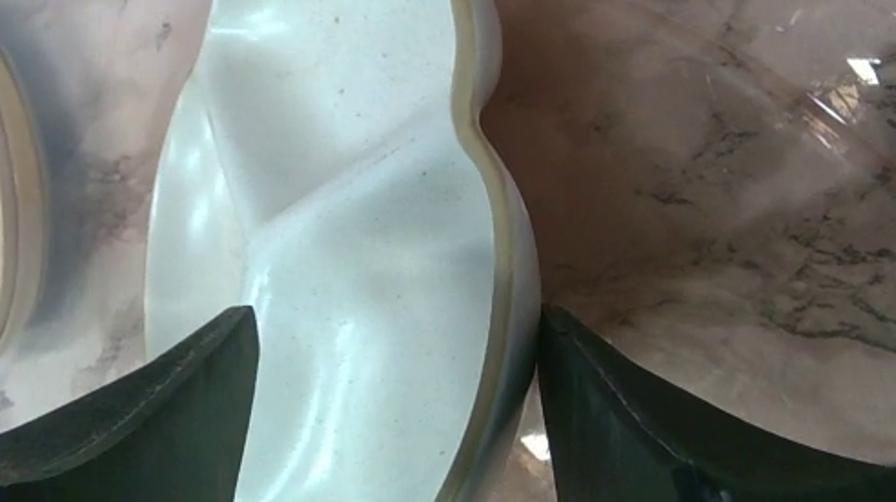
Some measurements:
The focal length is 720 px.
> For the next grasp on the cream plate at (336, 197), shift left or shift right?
left
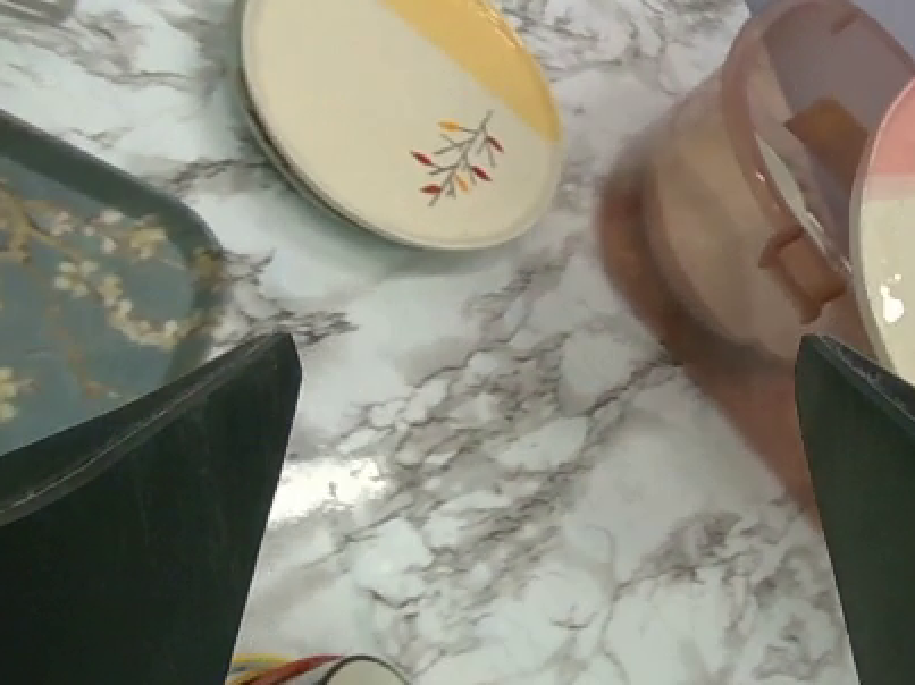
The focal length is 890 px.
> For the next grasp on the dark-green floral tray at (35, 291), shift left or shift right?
left
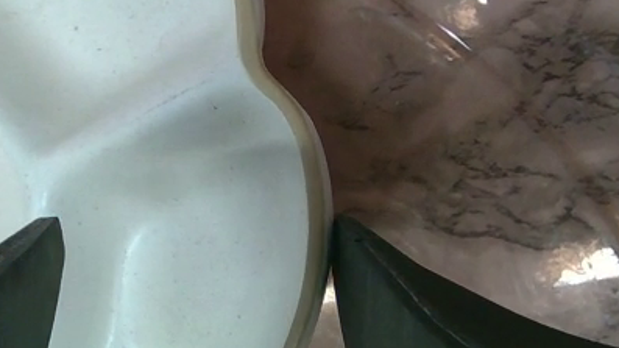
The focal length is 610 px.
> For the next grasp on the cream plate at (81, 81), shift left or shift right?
left
